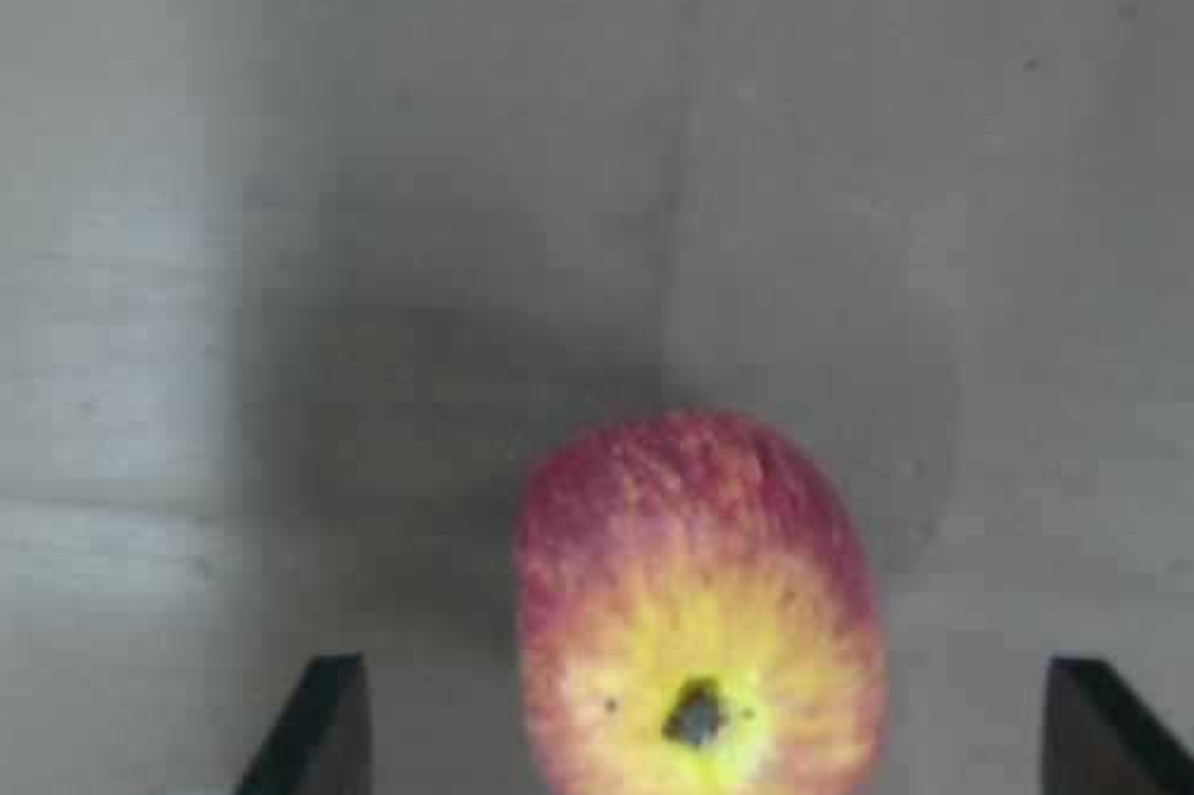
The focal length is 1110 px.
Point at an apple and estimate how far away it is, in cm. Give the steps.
Pixel: (698, 634)
Edge pixels: (519, 669), (873, 610)
Apparent size = √((873 - 519)² + (669 - 610)²) = 359 px
Actual size ≈ 5.1 cm
Depth = focal length · actual size / apparent size = 1110 · 5.1 / 359 = 15.8 cm
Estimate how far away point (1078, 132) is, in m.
0.195
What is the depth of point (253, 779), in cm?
11.2
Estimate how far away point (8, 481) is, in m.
0.213
